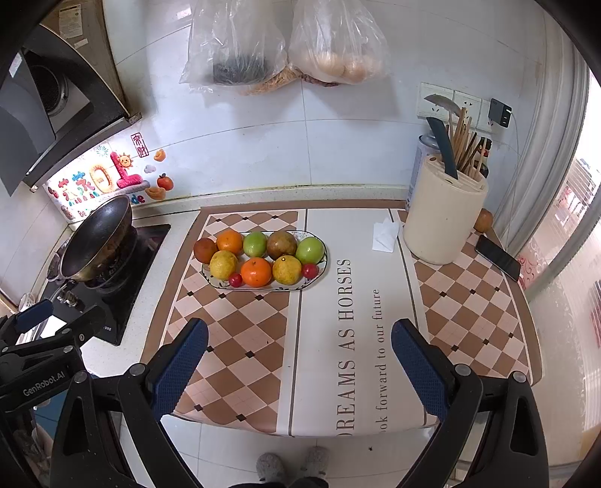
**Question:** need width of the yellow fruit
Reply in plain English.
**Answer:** Somewhere near 5.7 centimetres.

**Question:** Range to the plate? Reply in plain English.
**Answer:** 47.1 centimetres or so.

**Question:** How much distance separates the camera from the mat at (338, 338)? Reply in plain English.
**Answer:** The camera is 39.3 centimetres from the mat.

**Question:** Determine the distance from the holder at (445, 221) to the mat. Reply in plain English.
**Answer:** Roughly 29.9 centimetres in a straight line.

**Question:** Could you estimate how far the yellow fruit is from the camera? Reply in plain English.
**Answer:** Maybe 44.6 centimetres.

